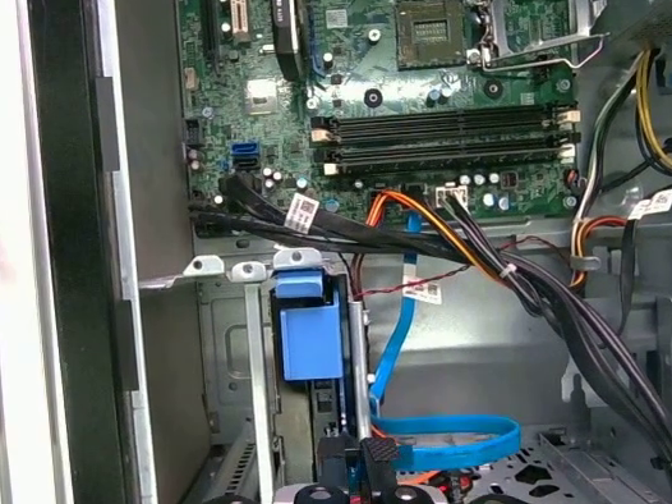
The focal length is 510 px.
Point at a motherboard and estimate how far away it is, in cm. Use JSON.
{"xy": [345, 78], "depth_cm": 31.8}
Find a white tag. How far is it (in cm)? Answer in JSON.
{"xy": [303, 209], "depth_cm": 25.1}
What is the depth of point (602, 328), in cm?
24.0
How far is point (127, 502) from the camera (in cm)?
17.3
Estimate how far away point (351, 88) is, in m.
0.32
